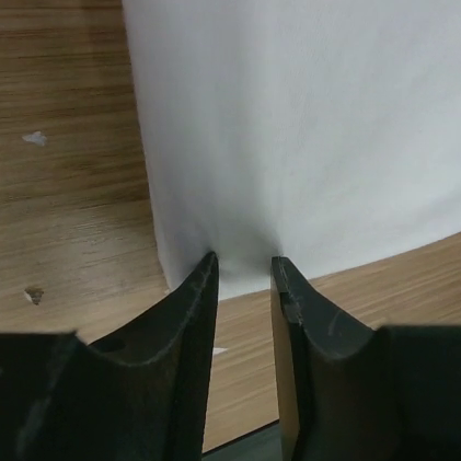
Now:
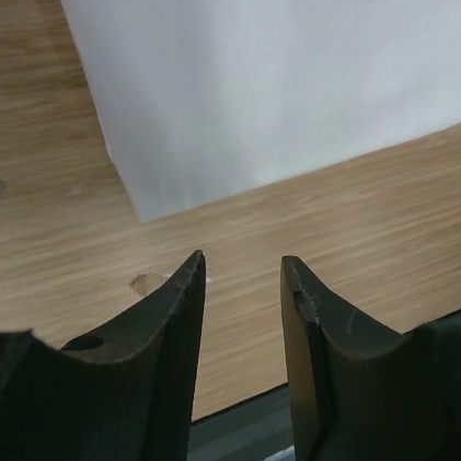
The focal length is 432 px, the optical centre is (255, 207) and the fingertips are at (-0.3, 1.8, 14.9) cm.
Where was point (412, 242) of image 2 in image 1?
[410, 300]
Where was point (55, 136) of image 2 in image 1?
[103, 245]
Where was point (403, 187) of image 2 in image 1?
[416, 259]
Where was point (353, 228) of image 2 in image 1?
[364, 294]
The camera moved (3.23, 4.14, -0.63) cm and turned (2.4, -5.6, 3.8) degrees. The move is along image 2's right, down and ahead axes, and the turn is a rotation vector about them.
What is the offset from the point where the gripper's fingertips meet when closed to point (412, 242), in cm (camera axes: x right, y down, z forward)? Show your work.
Same point in image 1: (410, 300)
Lens distortion: small
With the camera's turn undone = (410, 300) rotated by (-2.4, 5.6, -3.8) degrees = (468, 311)
Parallax in y = 311 - 242 = 69 px
Pixels from centre = 311 - 207 = 104 px
Depth = (focal length * move down - pixels from centre * move ahead) / parallax = (432 * 4.14 - 104 * (-0.63)) / 69 = (1788.48 - (-65.52)) / 69 = 1854 / 69 = 26.9 cm
Right of the camera = (x - centre x) * depth / focal length = (412 - 255) * 26.9 / 432 = 9.8 cm
Down from the camera = (y - centre y) * depth / focal length = (242 - 207) * 26.9 / 432 = 2.2 cm
From the fingertips = (right, down, depth) - fingertips = (9.8, 2.2, 26.9) - (-0.3, 1.8, 14.9) = (10.1, 0.4, 12.0) cm
Is that point where the fingertips would close? no
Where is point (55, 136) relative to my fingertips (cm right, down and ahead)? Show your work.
Same point in image 1: (103, 245)
Lens distortion: small
With the camera's turn undone = (103, 245) rotated by (-2.4, 5.6, -3.8) degrees = (152, 270)
Parallax in y = 270 - 136 = 134 px
Pixels from centre = 270 - 207 = 63 px
Depth = (focal length * move down - pixels from centre * move ahead) / parallax = (432 * 4.14 - 63 * (-0.63)) / 134 = (1788.48 - (-39.69)) / 134 = 1828.17 / 134 = 13.6 cm
Right of the camera = (x - centre x) * depth / focal length = (55 - 255) * 13.6 / 432 = -6.3 cm
Down from the camera = (y - centre y) * depth / focal length = (136 - 207) * 13.6 / 432 = -2.2 cm
From the fingertips = (right, down, depth) - fingertips = (-6.3, -2.2, 13.6) - (-0.3, 1.8, 14.9) = (-6.0, -4.0, -1.3) cm
Is that point where the fingertips would close? no
